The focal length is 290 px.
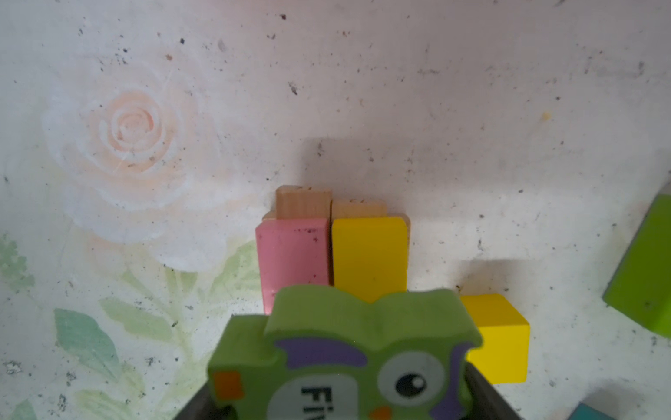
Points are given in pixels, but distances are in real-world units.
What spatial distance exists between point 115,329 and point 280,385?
164 millimetres

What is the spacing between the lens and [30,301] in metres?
0.18

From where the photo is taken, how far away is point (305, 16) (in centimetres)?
14.1

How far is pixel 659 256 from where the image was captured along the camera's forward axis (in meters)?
0.14

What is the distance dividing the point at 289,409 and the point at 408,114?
0.13 metres

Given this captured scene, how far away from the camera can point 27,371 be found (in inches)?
7.64

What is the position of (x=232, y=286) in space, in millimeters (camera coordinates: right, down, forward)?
(-60, 42, 172)

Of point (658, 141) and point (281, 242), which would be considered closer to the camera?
point (281, 242)

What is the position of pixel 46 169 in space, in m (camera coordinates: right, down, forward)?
(-0.157, -0.021, 0.165)

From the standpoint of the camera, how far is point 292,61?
14.5 cm

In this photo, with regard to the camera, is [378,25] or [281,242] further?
[378,25]

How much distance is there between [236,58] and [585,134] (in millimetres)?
179

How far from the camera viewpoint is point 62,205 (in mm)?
169

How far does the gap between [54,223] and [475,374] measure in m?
0.22

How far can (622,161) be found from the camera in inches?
5.68

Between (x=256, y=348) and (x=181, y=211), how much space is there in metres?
0.12

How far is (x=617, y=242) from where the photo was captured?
6.02 inches

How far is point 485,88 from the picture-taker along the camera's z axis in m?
0.14

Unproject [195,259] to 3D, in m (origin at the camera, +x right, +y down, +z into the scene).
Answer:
(-0.080, 0.027, 0.170)

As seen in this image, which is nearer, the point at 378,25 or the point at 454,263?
the point at 378,25

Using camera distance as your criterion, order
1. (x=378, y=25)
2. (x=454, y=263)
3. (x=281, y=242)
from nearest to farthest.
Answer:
(x=281, y=242), (x=378, y=25), (x=454, y=263)

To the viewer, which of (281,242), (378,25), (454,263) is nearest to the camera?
(281,242)

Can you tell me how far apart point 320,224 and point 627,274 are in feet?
0.55
